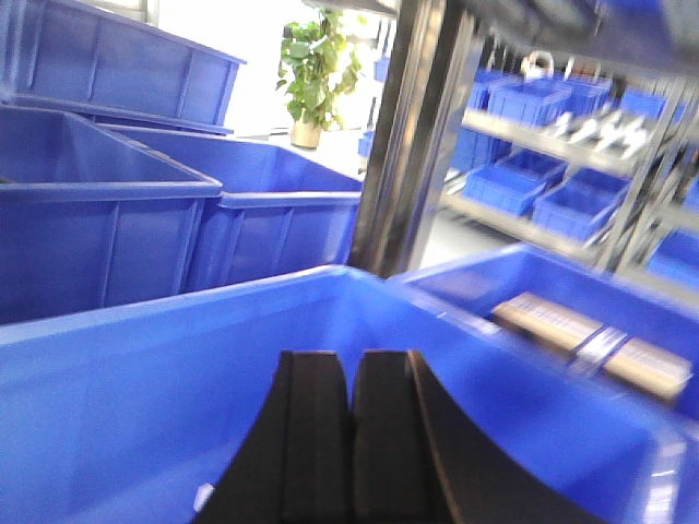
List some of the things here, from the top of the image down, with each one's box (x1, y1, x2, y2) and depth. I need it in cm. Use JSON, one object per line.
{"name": "blue plastic bin", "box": [0, 0, 245, 133], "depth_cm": 90.5}
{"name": "metal post", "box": [350, 0, 483, 277], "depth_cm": 69.8}
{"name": "blue plastic bin", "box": [0, 106, 221, 323], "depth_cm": 54.6}
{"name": "blue plastic bin", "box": [114, 128, 362, 290], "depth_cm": 74.2}
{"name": "blue plastic bin", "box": [0, 267, 676, 524], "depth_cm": 37.5}

